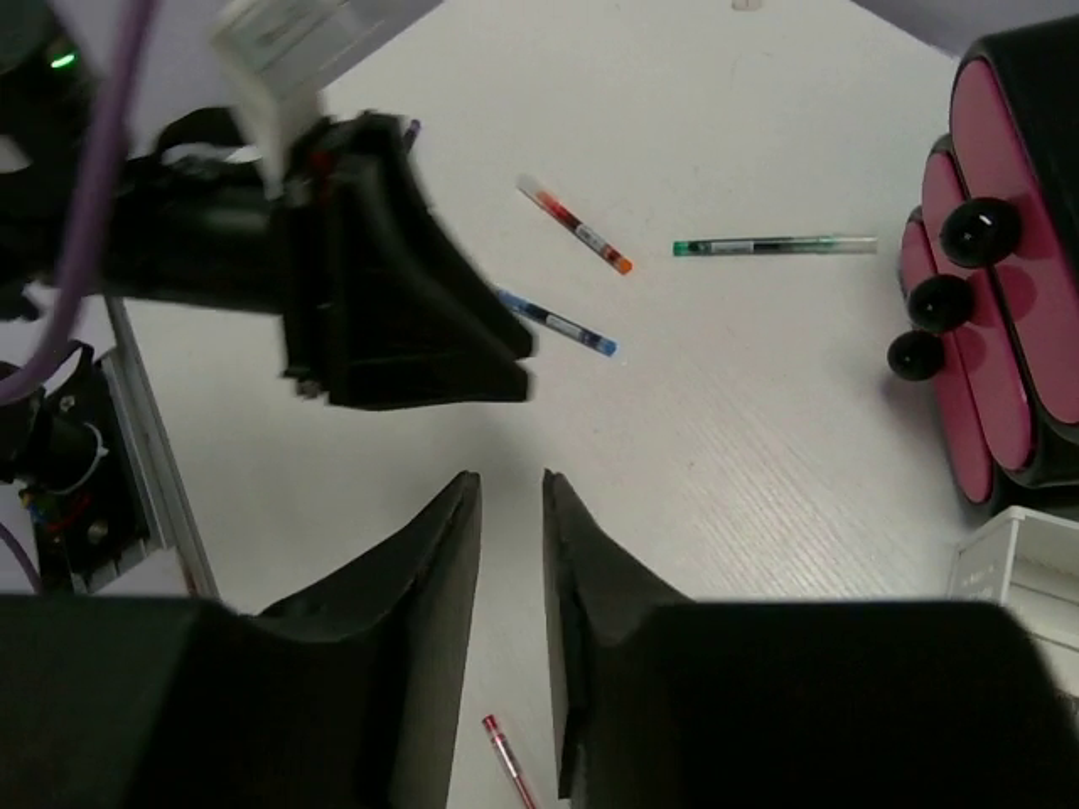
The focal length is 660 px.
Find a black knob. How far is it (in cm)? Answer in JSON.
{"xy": [983, 228], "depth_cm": 27.6}
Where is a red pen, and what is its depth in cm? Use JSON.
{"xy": [496, 733], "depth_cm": 40.6}
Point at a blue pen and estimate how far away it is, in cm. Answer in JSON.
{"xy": [585, 336], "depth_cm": 49.2}
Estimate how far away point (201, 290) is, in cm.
26.1
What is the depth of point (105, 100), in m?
0.206
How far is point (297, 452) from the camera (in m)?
0.534
